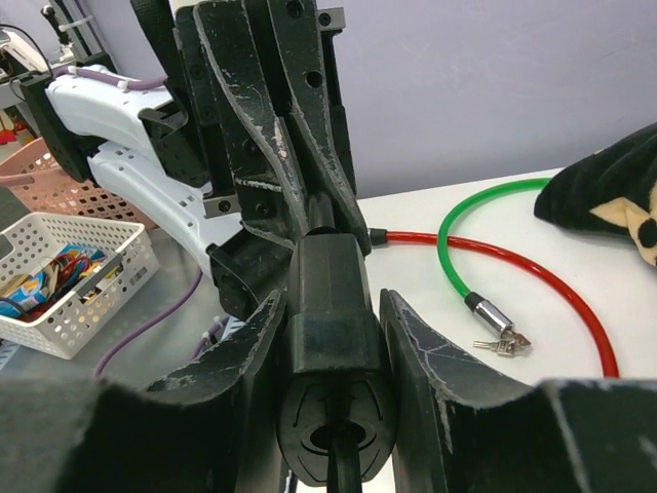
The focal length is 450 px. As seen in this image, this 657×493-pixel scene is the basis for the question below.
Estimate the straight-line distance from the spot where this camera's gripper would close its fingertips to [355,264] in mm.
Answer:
34

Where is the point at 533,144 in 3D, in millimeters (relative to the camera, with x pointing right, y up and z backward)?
(319, 159, -677)

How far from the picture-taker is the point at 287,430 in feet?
0.325

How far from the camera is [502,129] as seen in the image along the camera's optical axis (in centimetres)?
66.9

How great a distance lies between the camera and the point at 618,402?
0.107 ft

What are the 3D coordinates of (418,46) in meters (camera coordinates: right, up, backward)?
(0.125, 0.277, -0.611)

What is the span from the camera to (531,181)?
2.064 feet

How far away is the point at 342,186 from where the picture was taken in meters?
0.163

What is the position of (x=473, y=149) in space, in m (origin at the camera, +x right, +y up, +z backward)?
(0.231, 0.154, -0.696)

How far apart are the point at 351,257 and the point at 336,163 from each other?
0.056m

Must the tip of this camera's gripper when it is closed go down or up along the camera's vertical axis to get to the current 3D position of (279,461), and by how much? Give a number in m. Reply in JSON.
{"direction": "down", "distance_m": 0.039}

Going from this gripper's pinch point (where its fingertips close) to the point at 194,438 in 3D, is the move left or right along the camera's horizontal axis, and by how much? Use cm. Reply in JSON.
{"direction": "left", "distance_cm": 1.9}

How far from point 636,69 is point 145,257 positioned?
75.8 centimetres

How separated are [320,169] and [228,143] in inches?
2.38

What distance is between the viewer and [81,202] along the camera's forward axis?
2.590ft

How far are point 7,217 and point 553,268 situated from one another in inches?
155.75

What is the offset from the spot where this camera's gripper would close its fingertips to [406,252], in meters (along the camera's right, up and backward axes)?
(0.103, 0.010, -0.450)

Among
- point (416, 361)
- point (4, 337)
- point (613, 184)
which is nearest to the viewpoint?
point (416, 361)

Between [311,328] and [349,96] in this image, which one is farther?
[349,96]

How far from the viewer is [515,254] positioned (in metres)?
0.529

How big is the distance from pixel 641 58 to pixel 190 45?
2.099ft

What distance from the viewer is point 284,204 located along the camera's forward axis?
0.198 meters

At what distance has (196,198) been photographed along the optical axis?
464 millimetres

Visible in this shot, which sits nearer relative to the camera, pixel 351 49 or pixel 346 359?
pixel 346 359

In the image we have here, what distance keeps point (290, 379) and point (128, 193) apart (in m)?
0.458

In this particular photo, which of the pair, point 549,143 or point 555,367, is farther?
point 549,143

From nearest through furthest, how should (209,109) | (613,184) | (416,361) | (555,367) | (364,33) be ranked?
1. (416,361)
2. (209,109)
3. (555,367)
4. (613,184)
5. (364,33)
